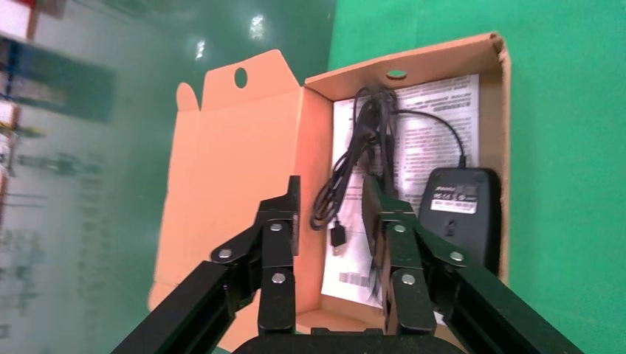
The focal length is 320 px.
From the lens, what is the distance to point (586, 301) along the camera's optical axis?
0.663ft

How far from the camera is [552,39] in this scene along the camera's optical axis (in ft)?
0.750

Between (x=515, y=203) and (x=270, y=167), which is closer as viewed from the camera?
(x=515, y=203)

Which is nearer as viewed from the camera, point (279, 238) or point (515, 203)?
point (279, 238)

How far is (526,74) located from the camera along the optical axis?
0.236m

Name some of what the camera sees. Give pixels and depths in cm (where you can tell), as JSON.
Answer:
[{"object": "small black oval mouse", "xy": [458, 209], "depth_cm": 21.7}, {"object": "bundled thin black data cable", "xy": [355, 163]}, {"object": "white printed leaflet", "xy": [435, 144]}]

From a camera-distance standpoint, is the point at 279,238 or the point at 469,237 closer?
the point at 279,238

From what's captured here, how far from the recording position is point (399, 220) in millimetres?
127

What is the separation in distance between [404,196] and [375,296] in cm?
9.5

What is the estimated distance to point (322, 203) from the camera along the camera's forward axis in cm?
31.8

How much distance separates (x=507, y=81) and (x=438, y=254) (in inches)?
6.72

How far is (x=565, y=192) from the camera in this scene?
21.5cm

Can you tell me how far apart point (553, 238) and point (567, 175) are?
4.4 cm

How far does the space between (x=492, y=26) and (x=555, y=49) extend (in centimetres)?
5.0

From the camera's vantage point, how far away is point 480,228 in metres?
0.206

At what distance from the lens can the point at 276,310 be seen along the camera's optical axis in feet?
0.277

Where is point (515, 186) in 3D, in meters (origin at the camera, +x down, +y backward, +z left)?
(0.004, -0.233, -0.147)

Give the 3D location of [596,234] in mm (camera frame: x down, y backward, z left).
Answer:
(34, -203, -180)
